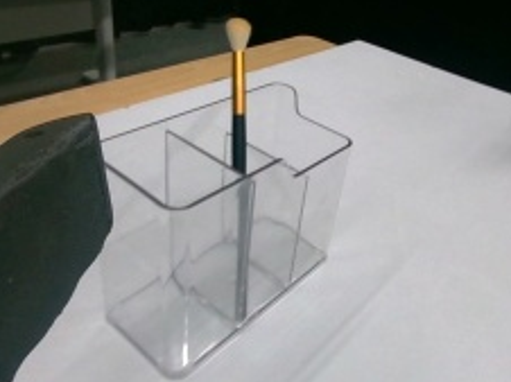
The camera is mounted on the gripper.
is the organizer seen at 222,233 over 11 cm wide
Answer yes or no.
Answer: Yes
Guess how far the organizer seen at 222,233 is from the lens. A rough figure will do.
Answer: About 8 in.
